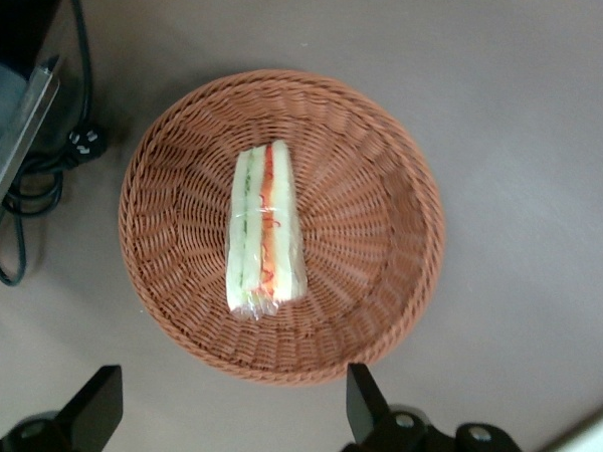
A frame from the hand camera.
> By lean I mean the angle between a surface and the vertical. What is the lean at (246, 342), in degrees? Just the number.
35
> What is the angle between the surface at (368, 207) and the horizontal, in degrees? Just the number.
9
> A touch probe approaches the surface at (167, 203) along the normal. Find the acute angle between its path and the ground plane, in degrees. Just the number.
33
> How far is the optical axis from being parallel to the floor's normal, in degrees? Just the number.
16
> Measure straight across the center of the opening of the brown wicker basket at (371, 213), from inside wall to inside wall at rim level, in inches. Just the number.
10.7
